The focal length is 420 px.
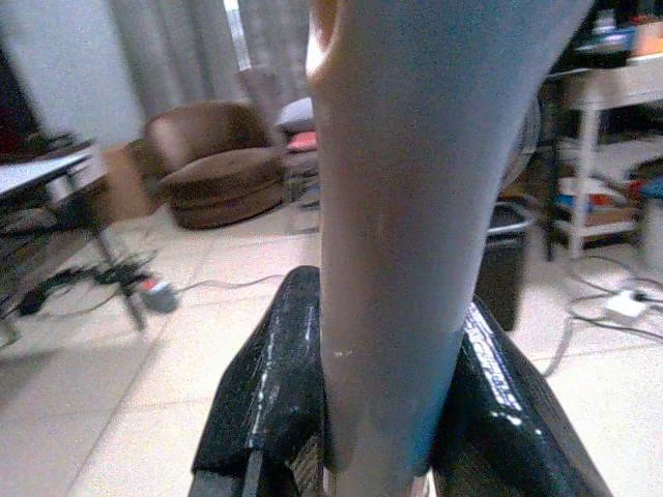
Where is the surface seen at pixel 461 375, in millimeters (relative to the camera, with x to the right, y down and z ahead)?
(19, 18, 62)

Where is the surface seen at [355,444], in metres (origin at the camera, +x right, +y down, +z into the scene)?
(0.003, 0.030, 0.064)

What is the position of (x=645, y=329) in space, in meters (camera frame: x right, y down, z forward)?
(0.819, 0.211, 1.099)

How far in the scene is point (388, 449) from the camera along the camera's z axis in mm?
63

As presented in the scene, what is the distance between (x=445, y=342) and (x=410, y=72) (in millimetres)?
33

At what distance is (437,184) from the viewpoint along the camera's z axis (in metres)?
0.049

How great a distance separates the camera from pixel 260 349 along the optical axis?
6.2 centimetres

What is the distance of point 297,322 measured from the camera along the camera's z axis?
0.064 m

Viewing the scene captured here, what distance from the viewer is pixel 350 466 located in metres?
0.067

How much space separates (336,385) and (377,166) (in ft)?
0.103

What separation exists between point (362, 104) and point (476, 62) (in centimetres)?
1.2

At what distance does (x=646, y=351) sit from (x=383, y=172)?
1.287 metres

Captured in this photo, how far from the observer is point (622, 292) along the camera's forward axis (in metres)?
1.178

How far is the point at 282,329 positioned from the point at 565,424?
42 millimetres

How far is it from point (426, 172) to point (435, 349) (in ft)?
0.075

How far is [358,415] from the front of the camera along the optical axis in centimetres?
6.0

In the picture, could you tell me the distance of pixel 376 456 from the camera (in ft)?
0.209

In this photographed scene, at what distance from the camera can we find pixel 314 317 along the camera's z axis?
0.065 metres
